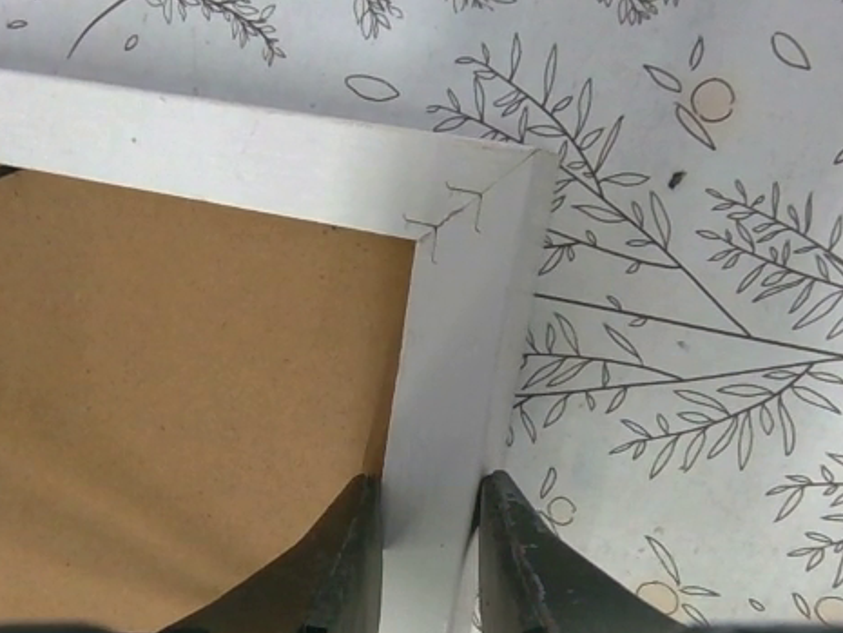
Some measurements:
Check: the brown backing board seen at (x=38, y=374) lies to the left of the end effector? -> yes
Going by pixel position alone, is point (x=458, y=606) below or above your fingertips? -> below
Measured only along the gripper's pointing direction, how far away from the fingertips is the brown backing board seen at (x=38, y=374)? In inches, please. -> about 1.1 inches
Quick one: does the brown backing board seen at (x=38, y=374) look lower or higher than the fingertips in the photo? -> higher
